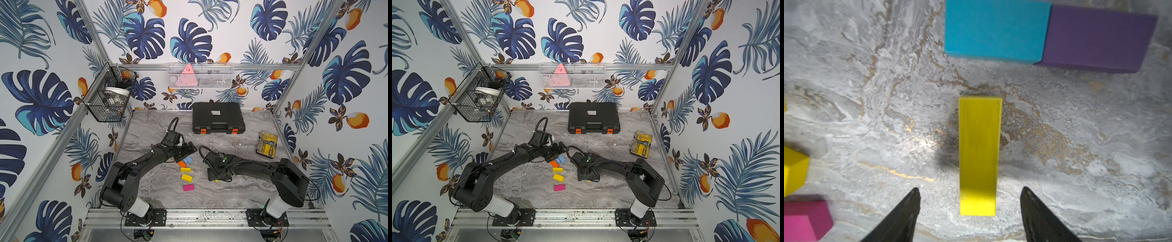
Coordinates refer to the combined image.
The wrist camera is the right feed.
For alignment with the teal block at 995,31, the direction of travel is right.
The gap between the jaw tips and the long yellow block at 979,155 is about 27 mm.
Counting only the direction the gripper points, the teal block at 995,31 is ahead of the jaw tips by 33 mm.
